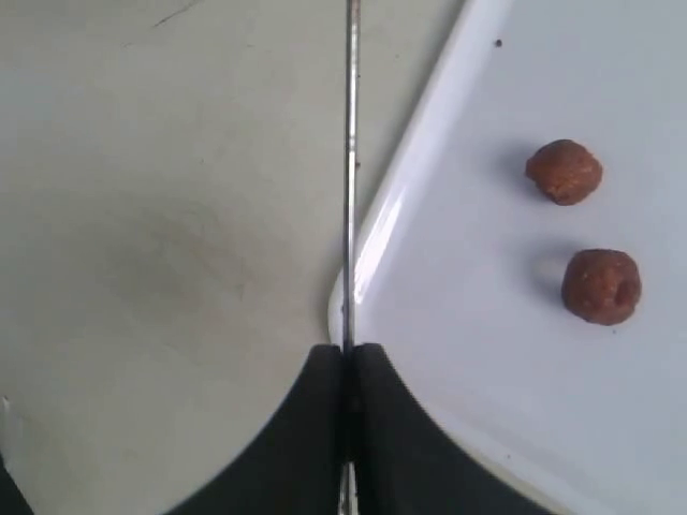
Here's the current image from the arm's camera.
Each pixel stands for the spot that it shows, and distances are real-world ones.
Between pixel 474,280 and pixel 315,280, the distance is 3.3 inches.
The camera sees pixel 315,280 at a depth of 10.6 inches.
Comparing pixel 246,50 with pixel 474,280, the object at greater depth is pixel 246,50.
Seen from the camera, pixel 248,147 lies at a depth of 12.6 inches.
The offset in depth of pixel 27,18 relative to pixel 151,244 is 7.5 inches.
